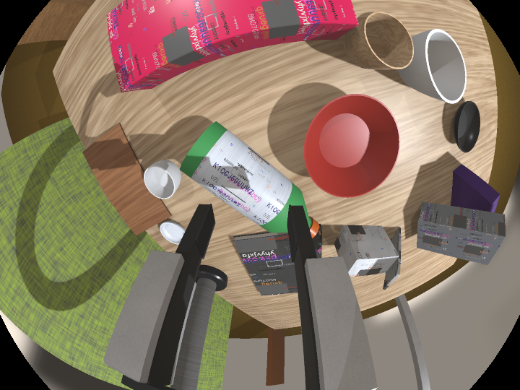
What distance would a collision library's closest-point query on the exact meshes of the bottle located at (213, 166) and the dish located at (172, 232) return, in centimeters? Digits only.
12
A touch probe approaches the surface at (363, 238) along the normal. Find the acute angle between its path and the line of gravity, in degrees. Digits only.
90
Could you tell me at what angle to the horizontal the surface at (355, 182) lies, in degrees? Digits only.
55
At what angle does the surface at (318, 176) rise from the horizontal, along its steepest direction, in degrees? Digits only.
56
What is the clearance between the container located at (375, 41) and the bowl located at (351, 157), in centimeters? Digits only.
3
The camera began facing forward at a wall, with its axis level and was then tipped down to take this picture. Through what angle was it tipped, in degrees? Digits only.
57
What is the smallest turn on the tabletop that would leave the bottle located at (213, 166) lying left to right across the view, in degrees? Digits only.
41
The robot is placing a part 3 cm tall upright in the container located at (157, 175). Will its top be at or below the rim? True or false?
False.
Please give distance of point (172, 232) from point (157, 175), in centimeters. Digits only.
12
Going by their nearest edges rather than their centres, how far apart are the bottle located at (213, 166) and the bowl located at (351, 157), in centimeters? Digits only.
2
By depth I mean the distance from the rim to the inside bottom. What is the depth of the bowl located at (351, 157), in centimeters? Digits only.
3
